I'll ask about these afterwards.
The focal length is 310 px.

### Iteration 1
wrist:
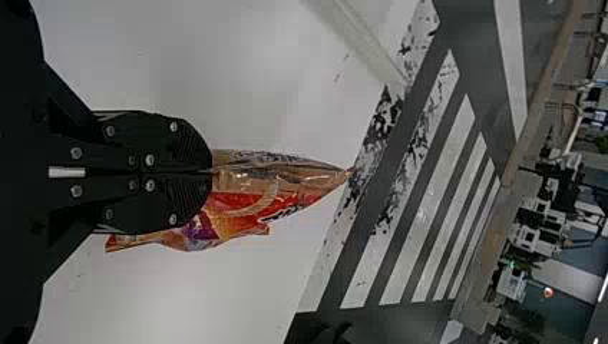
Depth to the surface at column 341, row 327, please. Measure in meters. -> 2.50 metres
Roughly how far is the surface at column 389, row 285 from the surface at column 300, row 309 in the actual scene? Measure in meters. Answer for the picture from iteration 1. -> 1.32 metres

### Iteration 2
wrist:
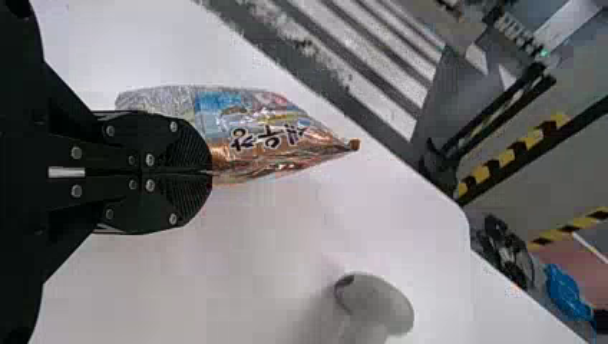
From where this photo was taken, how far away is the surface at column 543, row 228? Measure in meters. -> 2.09 metres

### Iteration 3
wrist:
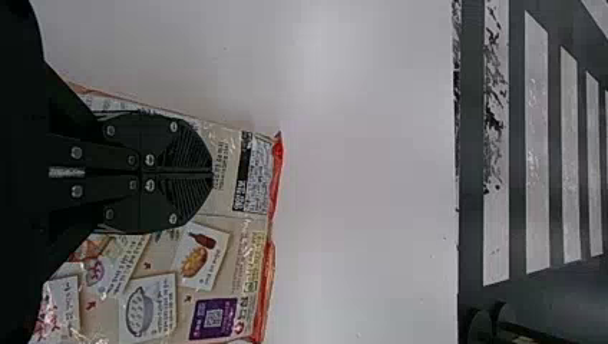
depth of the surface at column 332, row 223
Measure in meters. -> 0.34 metres
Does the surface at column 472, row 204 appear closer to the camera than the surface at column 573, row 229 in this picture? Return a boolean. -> true
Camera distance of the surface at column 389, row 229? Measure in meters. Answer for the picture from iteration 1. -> 2.64 metres
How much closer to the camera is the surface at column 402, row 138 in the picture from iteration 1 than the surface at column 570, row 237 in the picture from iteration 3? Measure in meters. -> 0.82 metres
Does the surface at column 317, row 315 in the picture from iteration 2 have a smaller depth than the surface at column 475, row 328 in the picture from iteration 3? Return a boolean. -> true
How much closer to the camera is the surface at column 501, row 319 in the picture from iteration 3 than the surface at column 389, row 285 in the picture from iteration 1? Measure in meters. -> 0.83 metres
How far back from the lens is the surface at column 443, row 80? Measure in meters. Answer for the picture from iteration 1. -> 2.60 metres
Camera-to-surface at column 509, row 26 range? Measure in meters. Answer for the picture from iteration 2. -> 10.58 metres
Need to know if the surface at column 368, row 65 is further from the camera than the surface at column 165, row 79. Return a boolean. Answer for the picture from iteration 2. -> true
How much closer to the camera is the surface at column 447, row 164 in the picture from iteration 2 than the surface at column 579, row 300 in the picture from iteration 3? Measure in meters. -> 1.06 metres
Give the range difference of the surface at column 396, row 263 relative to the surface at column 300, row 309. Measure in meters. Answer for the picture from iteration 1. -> 0.98 metres
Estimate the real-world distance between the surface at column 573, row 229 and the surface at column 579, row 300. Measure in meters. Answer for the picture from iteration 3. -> 0.75 metres
